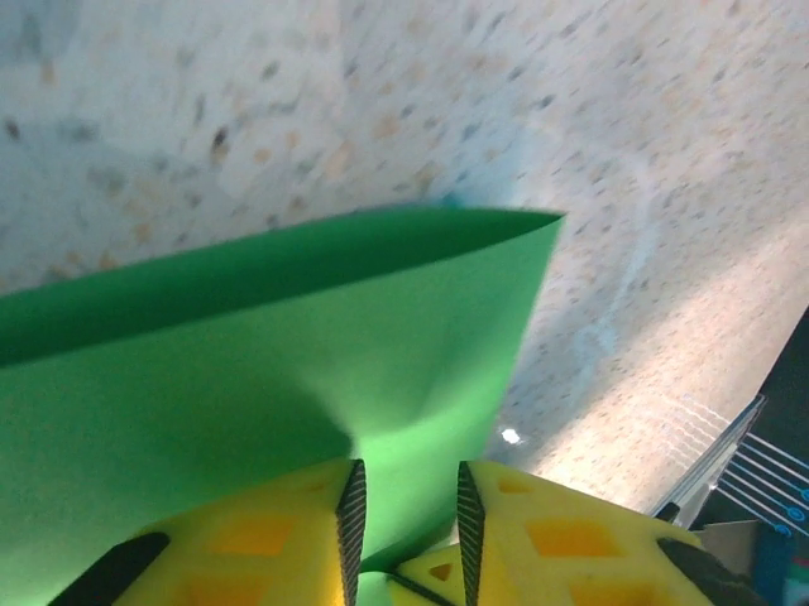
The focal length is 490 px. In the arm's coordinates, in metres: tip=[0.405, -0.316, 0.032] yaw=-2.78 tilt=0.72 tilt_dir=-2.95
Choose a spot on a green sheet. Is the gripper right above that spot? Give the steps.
Green sheet: pixel (316, 354)
Spot straight below the gripper: (365, 437)
Error right in the picture ~ -0.009 m
Error up in the picture ~ 0.027 m
Picture right, in the arm's axes = (cos(yaw), sin(yaw)) = (cos(-2.78), sin(-2.78)) = (-0.935, -0.354)
Picture up, in the arm's axes = (-sin(yaw), cos(yaw)) = (0.354, -0.935)
Move = error right * picture right + error up * picture up = -0.009 * (-0.935, -0.354) + 0.027 * (0.354, -0.935) = (0.018, -0.022) m
Goal = tip + move = (0.405, -0.316) + (0.018, -0.022) = (0.423, -0.338) m
Length of the move = sqrt(0.018**2 + (-0.022)**2) = 0.028 m
Lined up (within 0.02 m)? 0.028 >= 0.02, so no
